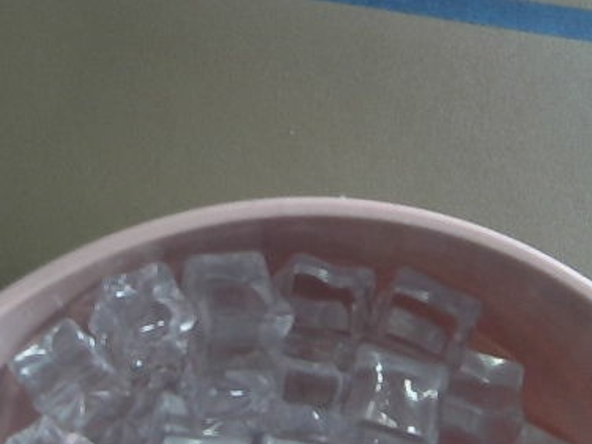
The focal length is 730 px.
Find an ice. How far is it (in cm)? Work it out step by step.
Position in the image: (421, 317)
Edge pixels: (380, 297), (470, 335)
Apparent size = sqrt((470 - 380)^2 + (335 - 297)^2) = 98 px
Actual size ≈ 2.6 cm
Distance = focal length * actual size / apparent size = 730 * 2.6 / 98 = 19.4 cm
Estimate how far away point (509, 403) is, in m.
0.192
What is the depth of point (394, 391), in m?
0.185
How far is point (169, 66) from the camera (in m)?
0.232
